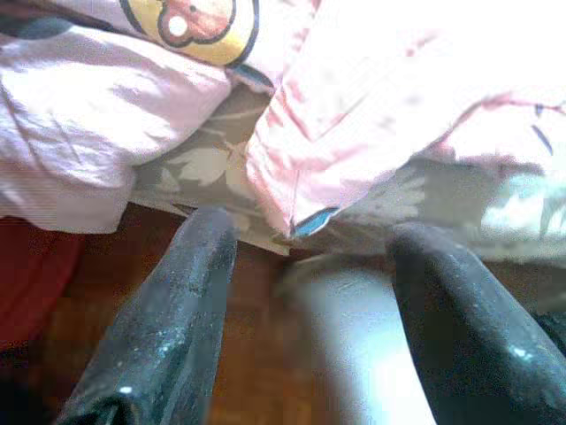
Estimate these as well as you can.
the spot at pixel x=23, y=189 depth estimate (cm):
18.9
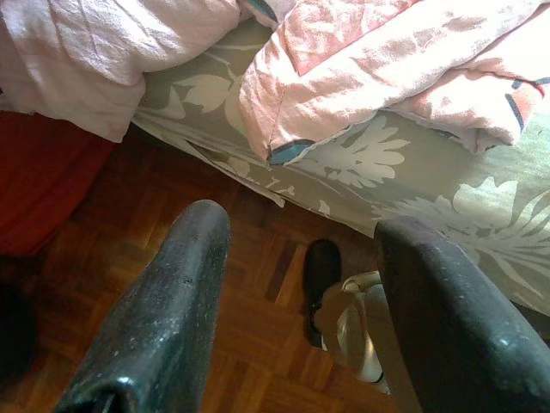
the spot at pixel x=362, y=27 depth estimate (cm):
19.8
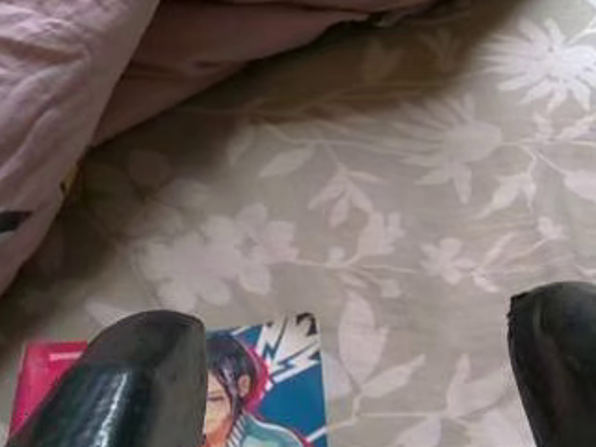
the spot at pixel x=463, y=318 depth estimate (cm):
36.4
